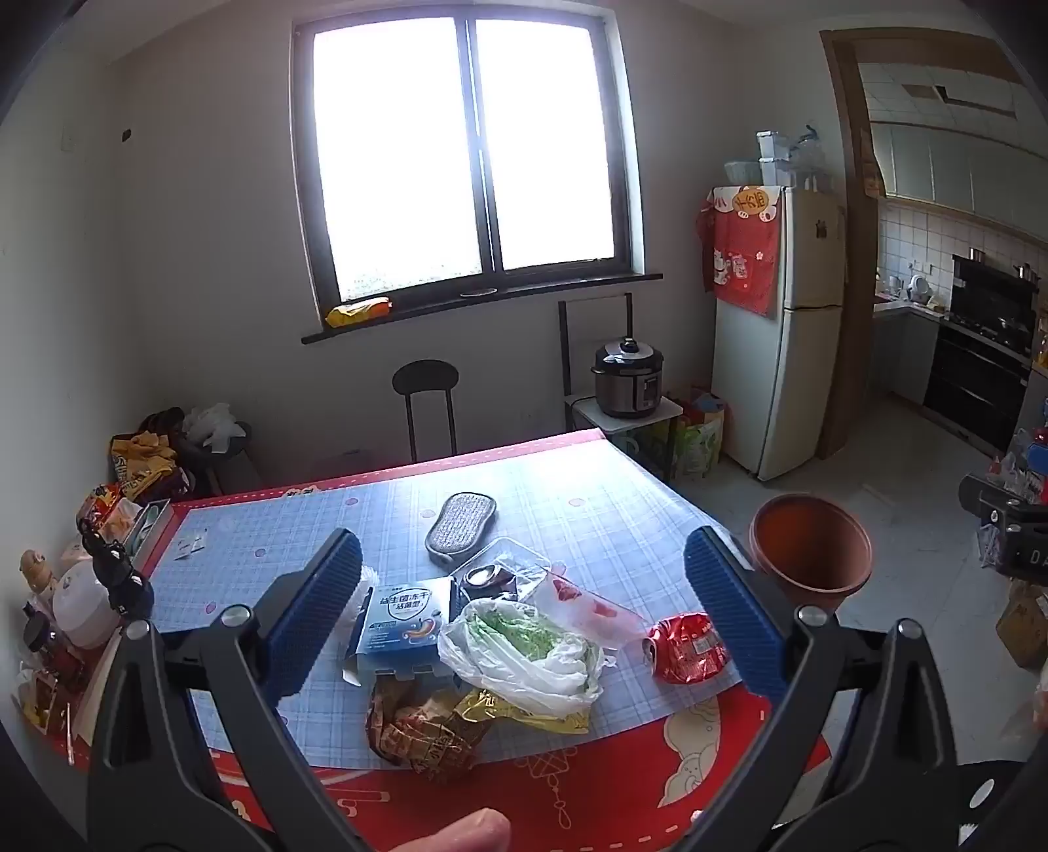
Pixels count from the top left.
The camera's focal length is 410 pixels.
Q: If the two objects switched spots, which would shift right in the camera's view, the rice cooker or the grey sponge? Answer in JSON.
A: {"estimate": "the grey sponge"}
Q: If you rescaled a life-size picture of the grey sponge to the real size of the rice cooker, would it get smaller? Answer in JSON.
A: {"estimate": "no"}
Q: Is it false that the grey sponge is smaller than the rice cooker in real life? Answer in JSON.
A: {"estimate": "no"}
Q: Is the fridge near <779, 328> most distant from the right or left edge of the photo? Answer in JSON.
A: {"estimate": "left"}
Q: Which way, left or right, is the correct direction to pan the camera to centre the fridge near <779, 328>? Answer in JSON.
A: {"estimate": "right"}
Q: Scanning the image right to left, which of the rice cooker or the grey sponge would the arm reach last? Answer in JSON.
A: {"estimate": "the grey sponge"}
